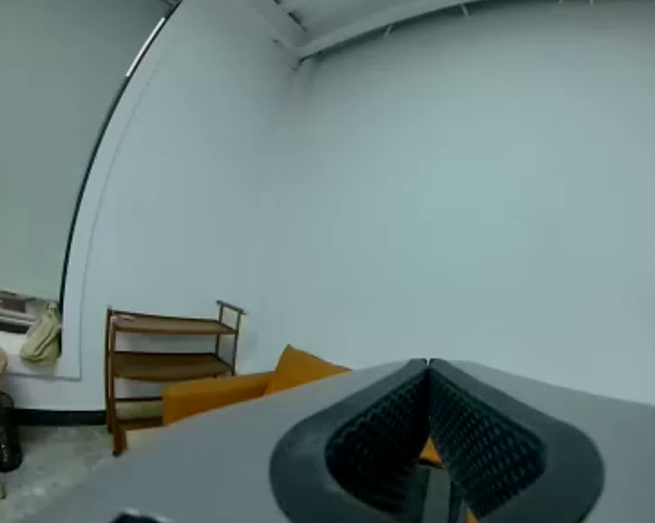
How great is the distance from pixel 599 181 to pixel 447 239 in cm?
67.1

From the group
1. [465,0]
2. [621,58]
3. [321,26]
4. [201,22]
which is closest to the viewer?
[621,58]

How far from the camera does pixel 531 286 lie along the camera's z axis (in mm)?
811

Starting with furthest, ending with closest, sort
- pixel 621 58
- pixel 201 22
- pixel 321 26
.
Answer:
pixel 321 26 → pixel 201 22 → pixel 621 58

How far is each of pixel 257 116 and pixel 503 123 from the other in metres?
1.72

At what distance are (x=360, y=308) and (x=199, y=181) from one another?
1.29 meters

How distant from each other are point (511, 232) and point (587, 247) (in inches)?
11.75

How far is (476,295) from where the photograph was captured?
0.95 metres

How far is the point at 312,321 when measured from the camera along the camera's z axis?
1.53m

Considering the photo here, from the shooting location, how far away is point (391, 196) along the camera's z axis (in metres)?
1.30

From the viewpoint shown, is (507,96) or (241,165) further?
(241,165)

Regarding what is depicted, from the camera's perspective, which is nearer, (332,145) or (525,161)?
(525,161)

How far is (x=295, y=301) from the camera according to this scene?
163.8 cm

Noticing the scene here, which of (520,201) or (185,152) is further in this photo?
(185,152)

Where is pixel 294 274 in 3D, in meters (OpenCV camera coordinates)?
(-0.197, 0.075, 1.678)

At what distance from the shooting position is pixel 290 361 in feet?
4.52

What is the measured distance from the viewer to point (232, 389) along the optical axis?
126.1cm

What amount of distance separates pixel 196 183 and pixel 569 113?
208.4 centimetres

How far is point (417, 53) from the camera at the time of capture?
1.34m

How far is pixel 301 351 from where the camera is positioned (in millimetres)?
1396

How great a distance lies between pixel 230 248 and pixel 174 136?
79.6 cm

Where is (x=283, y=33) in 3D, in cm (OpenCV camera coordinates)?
(-48.0, -175.0, 181.1)

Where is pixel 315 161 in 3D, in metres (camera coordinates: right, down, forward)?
(-0.096, -0.632, 1.731)
